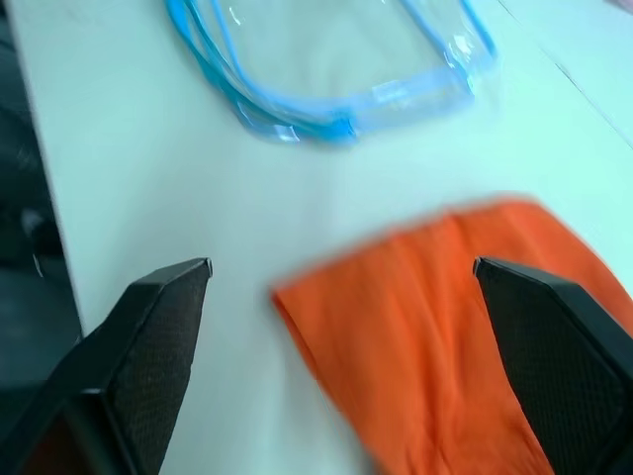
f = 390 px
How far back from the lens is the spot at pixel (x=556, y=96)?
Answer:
0.320 m
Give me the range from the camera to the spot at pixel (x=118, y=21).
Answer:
0.239 m
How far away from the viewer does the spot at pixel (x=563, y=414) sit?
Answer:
0.068 m
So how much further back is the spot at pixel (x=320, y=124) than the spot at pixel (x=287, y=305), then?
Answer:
0.059 m
